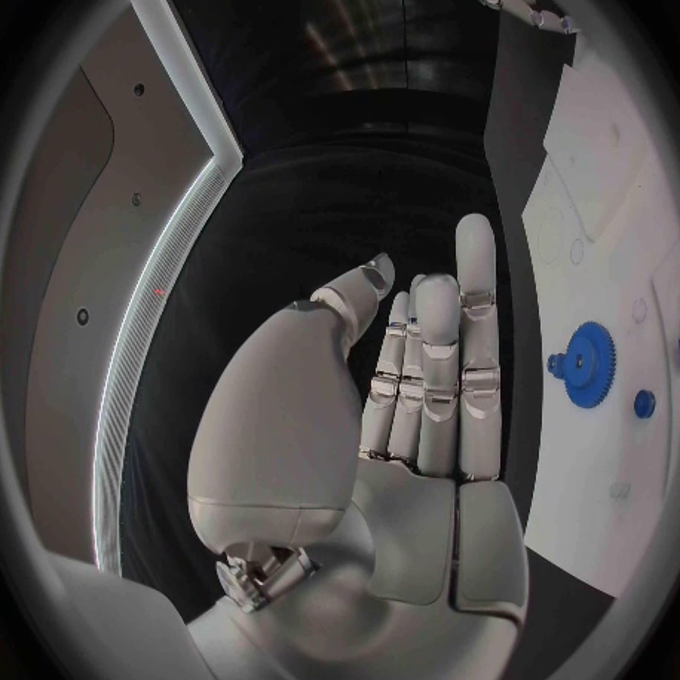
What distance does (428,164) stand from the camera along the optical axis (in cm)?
75.6

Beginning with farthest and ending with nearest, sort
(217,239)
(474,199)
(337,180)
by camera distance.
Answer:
(217,239) > (337,180) > (474,199)

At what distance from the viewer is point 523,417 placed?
0.608ft

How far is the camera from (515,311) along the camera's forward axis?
0.776 feet

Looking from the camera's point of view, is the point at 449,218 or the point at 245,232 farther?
the point at 245,232

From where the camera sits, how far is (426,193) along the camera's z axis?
0.701 meters

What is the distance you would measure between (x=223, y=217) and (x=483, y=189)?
149.7 centimetres

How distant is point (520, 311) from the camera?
0.738 feet

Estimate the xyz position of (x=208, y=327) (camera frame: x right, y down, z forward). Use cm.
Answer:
(-62.1, -4.8, 84.2)

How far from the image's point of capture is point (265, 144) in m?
1.302

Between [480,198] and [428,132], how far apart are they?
1.675ft

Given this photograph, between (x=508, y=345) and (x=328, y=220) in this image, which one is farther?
(x=328, y=220)

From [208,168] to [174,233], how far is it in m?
0.557

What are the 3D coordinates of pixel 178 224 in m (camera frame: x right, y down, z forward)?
(-1.133, -0.644, 1.071)

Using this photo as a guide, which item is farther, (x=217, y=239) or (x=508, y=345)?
(x=217, y=239)

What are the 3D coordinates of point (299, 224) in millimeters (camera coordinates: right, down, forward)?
(-187, -417, 853)

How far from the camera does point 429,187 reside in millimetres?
708

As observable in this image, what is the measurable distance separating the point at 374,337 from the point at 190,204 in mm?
1549

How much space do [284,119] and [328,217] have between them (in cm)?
97.2

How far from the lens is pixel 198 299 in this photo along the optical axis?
3.086ft

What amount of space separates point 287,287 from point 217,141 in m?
1.487

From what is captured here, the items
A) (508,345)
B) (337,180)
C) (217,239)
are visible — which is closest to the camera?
(508,345)

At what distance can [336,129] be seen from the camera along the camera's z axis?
1052 mm
